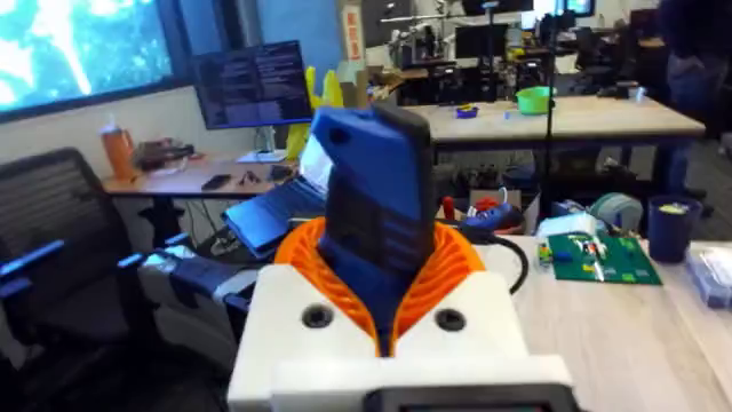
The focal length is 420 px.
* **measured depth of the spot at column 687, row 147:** 6 feet.
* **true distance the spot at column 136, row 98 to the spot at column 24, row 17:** 2 feet.
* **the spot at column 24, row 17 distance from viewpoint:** 6 feet.
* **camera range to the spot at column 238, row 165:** 7 feet.
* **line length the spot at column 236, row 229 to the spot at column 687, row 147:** 6 feet.
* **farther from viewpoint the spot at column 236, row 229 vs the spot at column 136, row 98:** The spot at column 136, row 98.
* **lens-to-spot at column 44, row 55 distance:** 7 feet.
